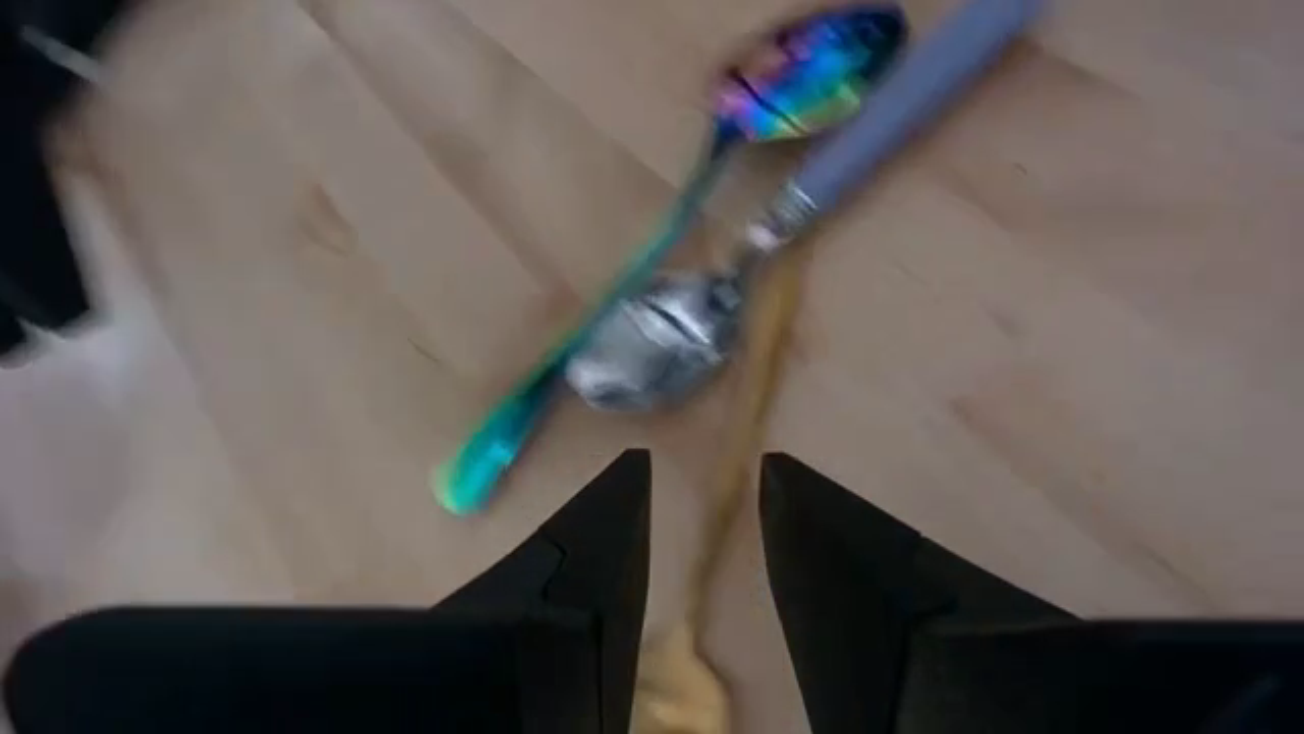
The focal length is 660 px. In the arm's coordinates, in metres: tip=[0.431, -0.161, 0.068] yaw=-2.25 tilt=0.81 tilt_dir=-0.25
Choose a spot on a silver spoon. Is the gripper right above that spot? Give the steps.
Silver spoon: pixel (653, 357)
Going straight down, the gripper lands at: (807, 537)
Offset right in the image ≈ -0.034 m
Offset up in the image ≈ 0.048 m
Image right, in the arm's axes = (cos(yaw), sin(yaw)) = (cos(-2.25), sin(-2.25)) = (-0.628, -0.778)
Image up, in the arm's axes = (-sin(yaw), cos(yaw)) = (0.778, -0.628)
Move = offset right × image right + offset up × image up = -0.034 × (-0.628, -0.778) + 0.048 × (0.778, -0.628) = (0.059, -0.004) m
New position = tip + move = (0.431, -0.161) + (0.059, -0.004) = (0.490, -0.165) m
Distance to move = √(0.059² + (-0.004)²) = 0.059 m
Lined up (within 0.02 m)? 0.059 ≥ 0.02, so no
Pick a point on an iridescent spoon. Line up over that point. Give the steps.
Iridescent spoon: pixel (803, 74)
Going straight down, the gripper lands at: (807, 537)
Offset right in the image ≈ 0.016 m
Offset up in the image ≈ 0.126 m
Image right, in the arm's axes = (cos(yaw), sin(yaw)) = (cos(-2.25), sin(-2.25)) = (-0.628, -0.778)
Image up, in the arm's axes = (-sin(yaw), cos(yaw)) = (0.778, -0.628)
Move = offset right × image right + offset up × image up = 0.016 × (-0.628, -0.778) + 0.126 × (0.778, -0.628) = (0.088, -0.092) m
New position = tip + move = (0.431, -0.161) + (0.088, -0.092) = (0.519, -0.253) m
Distance to move = √(0.088² + (-0.092)²) = 0.127 m
Lined up before moving (within 0.02 m)? 0.127 ≥ 0.02, so no
